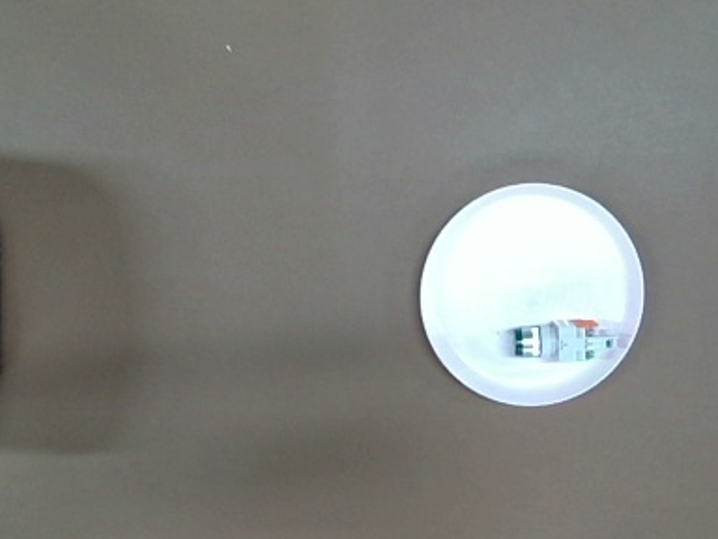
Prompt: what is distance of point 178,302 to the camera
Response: Approximately 0.636 meters.

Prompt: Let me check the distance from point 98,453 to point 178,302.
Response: Close to 0.157 meters.

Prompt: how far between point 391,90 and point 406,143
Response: I get 0.044 meters.

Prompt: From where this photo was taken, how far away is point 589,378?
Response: It's 0.588 meters away.

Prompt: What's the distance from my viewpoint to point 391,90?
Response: Estimated at 0.605 meters.

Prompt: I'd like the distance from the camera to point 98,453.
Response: That's 0.653 meters.

